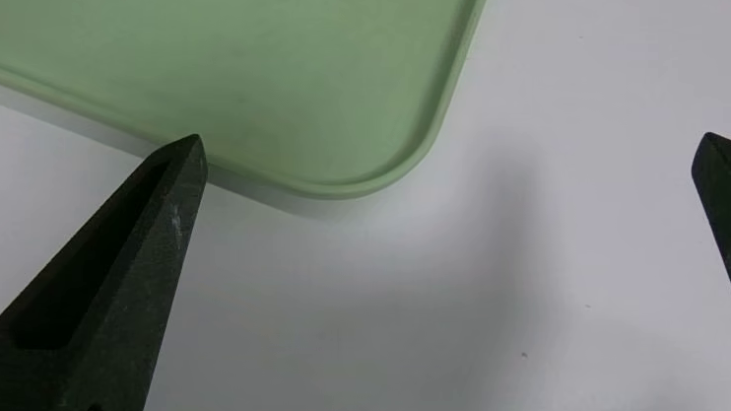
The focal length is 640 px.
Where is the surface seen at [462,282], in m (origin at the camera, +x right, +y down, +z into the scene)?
(0.030, 0.023, 0.194)

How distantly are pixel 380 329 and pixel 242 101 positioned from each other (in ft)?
0.274

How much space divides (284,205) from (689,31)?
0.532 ft

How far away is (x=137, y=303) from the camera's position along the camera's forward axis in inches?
3.62

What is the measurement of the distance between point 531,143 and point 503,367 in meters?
0.073

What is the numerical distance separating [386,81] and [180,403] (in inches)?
4.56

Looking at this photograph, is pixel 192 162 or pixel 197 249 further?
pixel 197 249

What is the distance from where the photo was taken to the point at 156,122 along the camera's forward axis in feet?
0.656

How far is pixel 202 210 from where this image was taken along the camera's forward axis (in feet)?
0.641

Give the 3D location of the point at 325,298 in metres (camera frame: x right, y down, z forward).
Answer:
(-0.011, 0.027, 0.190)

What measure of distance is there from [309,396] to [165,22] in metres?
0.128

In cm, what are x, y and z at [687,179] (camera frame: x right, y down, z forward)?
(10.9, -0.9, 21.1)

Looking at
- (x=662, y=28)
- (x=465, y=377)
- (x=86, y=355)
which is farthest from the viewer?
(x=662, y=28)

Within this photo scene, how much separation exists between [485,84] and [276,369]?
0.115m

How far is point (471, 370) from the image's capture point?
0.187 metres

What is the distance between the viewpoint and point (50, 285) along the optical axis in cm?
8.4

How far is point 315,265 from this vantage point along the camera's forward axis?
193 mm

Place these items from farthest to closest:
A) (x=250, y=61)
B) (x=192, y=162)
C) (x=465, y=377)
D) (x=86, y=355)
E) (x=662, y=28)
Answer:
(x=662, y=28)
(x=250, y=61)
(x=465, y=377)
(x=192, y=162)
(x=86, y=355)

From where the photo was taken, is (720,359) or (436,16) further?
(436,16)

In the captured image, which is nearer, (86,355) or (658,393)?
(86,355)

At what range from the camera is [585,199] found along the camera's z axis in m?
0.206

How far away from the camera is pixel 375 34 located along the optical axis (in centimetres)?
21.6

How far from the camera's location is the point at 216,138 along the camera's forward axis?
200mm
